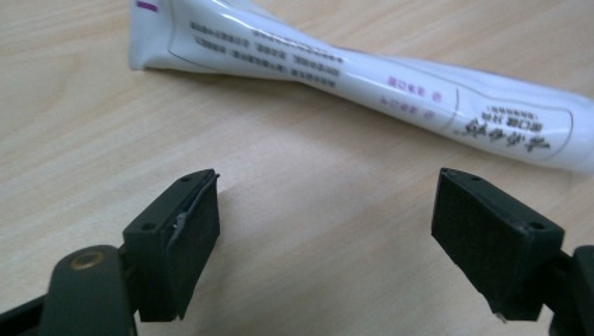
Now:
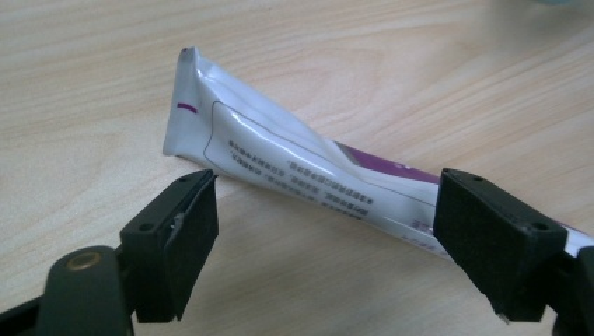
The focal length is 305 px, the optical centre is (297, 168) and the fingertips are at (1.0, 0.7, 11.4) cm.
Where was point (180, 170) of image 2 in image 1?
[150, 83]
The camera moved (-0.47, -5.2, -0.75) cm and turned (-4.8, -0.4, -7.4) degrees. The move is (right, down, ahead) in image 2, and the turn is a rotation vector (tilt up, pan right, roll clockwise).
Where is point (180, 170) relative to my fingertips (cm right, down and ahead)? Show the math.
Match in image 1: (150, 83)
Lens distortion: small
With the camera's turn undone = (150, 83) rotated by (4.8, 0.4, 7.4) degrees = (162, 36)
Parallax in y = 36 - 170 = -134 px
Pixels from centre = 36 - 168 = -132 px
Depth = (focal length · move down - pixels from centre · move ahead) / parallax = (305 · (-5.2) - (-132) · (-0.75)) / (-134) = (-1586 - 99) / (-134) = -1685 / (-134) = 12.6 cm
Right of the camera = (x - centre x) · depth / focal length = (180 - 297) · 12.6 / 305 = -4.8 cm
Down from the camera = (y - centre y) · depth / focal length = (170 - 168) · 12.6 / 305 = 0.1 cm
From the fingertips = (right, down, depth) - fingertips = (-4.8, 0.1, 12.6) - (1.0, 0.7, 11.4) = (-5.8, -0.6, 1.2) cm
Between the fingers? no
